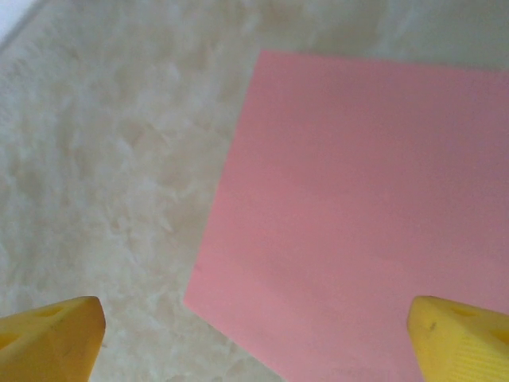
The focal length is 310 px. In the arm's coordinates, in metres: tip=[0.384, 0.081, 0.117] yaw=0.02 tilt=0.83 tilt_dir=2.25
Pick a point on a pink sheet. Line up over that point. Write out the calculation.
Pink sheet: at (361, 202)
Going straight down, the gripper lands at: (353, 282)
Offset right in the image: about 0.008 m
Offset up in the image: about 0.045 m
Image right, in the arm's axes = (cos(yaw), sin(yaw)) = (cos(0.02), sin(0.02)) = (1.000, 0.020)
Image up, in the arm's axes = (-sin(yaw), cos(yaw)) = (-0.020, 1.000)
Move = offset right * image right + offset up * image up = 0.008 * (1.000, 0.020) + 0.045 * (-0.020, 1.000) = (0.007, 0.045) m
Goal = tip + move = (0.384, 0.081) + (0.007, 0.045) = (0.391, 0.126) m
Length of the move = sqrt(0.007^2 + 0.045^2) = 0.046 m
Lined up already (within 0.02 m)? 0.046 >= 0.02, so no
